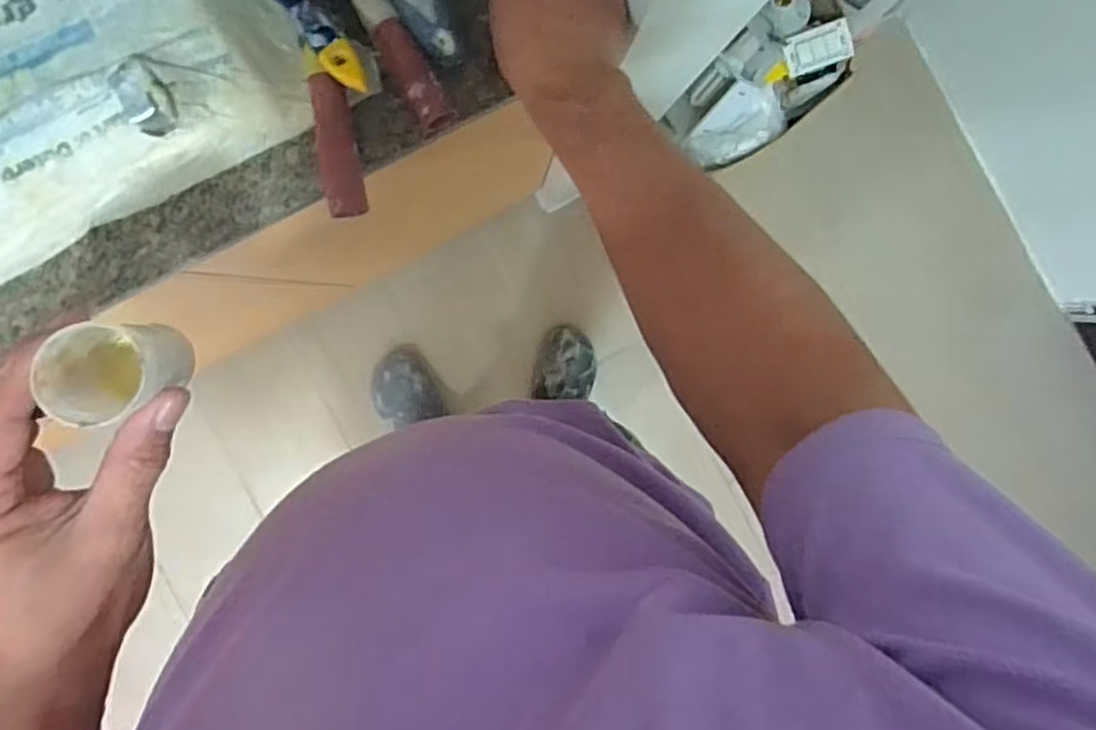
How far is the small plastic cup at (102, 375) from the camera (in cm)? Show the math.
Edges: (29, 372), (194, 372)
Real size ≈ 7.0 cm
Size in the image = 194 - 29 = 165 px
Focal length ≈ 710 px
Distance from the camera = focal length * real size / size in the image = 710 * 7.0 / 165 = 30.1 cm
